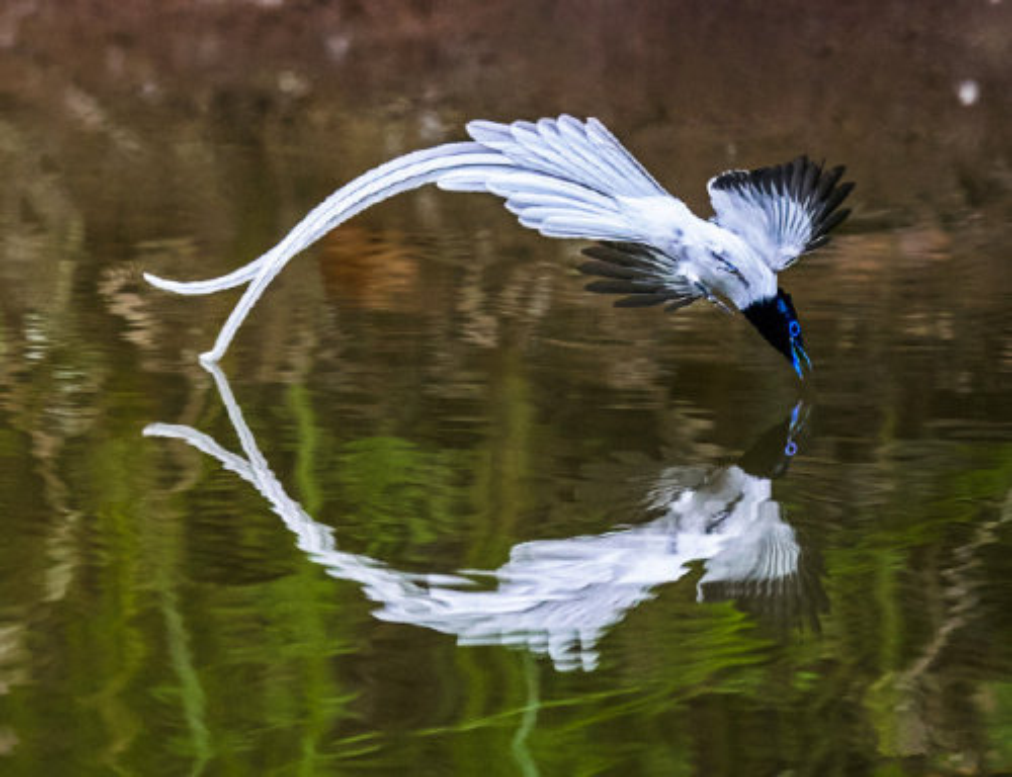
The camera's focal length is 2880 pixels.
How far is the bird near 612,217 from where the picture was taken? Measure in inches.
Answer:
59.6 inches
